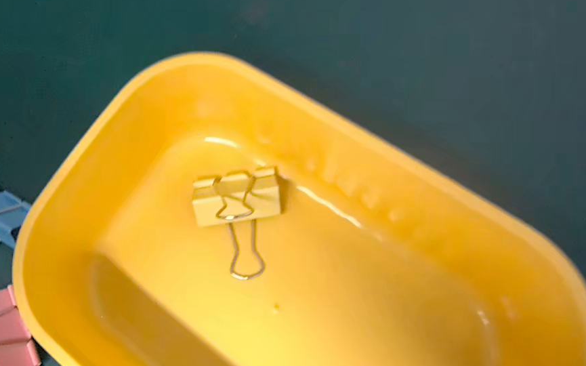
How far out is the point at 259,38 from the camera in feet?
1.092

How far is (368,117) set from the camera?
312 millimetres

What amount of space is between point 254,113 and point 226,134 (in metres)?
0.036

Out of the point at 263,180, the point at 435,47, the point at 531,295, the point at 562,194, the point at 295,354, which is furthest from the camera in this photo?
the point at 435,47

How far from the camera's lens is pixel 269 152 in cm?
28.1

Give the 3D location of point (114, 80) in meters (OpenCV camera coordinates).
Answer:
(-0.128, -0.068, 0.317)

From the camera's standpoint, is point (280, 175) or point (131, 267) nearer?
point (131, 267)

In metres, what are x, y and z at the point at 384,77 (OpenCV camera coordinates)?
(0.055, -0.062, 0.324)

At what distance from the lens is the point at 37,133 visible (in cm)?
29.9

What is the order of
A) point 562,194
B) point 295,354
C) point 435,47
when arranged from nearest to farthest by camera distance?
1. point 295,354
2. point 562,194
3. point 435,47

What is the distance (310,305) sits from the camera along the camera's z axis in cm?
26.2

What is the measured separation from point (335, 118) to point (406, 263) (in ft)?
0.311

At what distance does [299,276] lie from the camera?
0.878ft

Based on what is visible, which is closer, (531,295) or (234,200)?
(531,295)

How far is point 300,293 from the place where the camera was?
0.264 metres

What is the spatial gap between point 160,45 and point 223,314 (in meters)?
0.187

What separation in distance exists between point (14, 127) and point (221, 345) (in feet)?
0.683

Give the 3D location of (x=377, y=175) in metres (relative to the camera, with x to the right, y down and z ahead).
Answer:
(0.039, -0.002, 0.238)

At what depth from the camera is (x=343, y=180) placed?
0.261 metres

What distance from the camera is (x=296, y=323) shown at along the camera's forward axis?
10.16 inches

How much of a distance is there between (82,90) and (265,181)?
154 mm

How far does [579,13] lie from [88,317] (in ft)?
1.154

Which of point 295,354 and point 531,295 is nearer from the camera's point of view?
point 531,295
